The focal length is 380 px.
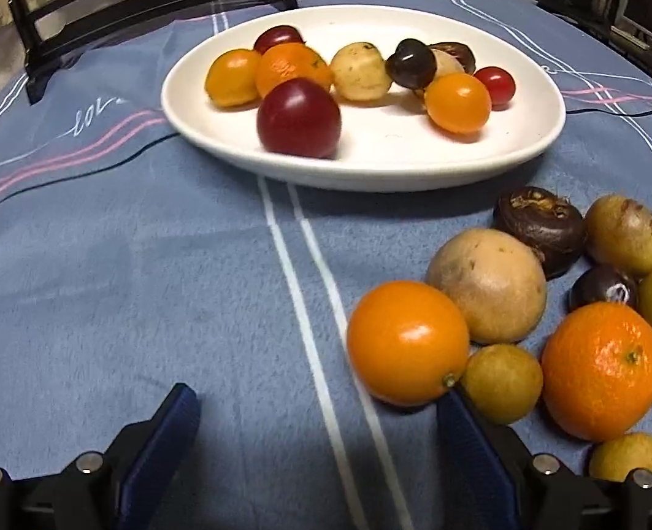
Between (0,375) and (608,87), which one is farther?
(608,87)

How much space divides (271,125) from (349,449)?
5.37 inches

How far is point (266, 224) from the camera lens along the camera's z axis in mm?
168

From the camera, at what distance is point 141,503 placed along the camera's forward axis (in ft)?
0.205

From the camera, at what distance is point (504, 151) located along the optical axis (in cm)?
18.7

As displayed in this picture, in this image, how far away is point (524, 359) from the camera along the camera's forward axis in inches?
4.05

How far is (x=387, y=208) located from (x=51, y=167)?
0.769 ft

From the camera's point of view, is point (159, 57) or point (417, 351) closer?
point (417, 351)

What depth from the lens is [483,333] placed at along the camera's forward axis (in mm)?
116

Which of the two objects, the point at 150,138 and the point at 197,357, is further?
the point at 150,138

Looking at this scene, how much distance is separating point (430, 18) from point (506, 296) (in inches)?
11.15

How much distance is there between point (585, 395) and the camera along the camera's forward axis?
0.086 meters

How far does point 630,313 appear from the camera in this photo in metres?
0.092

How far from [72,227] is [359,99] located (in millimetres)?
184

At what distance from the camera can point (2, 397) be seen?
0.115 meters

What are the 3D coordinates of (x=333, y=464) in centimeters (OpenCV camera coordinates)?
(0.3, 6.2, 10.6)

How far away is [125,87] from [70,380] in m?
0.262

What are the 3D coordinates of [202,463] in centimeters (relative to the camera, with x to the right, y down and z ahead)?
(-4.0, 6.4, 10.6)

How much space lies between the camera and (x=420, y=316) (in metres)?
0.101

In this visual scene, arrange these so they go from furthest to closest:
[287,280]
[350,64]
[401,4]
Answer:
[401,4]
[350,64]
[287,280]

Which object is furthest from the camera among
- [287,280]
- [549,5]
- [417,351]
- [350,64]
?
[549,5]

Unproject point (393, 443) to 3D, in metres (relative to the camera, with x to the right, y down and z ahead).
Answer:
(0.022, 0.057, 0.110)

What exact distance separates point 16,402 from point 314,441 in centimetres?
13.1
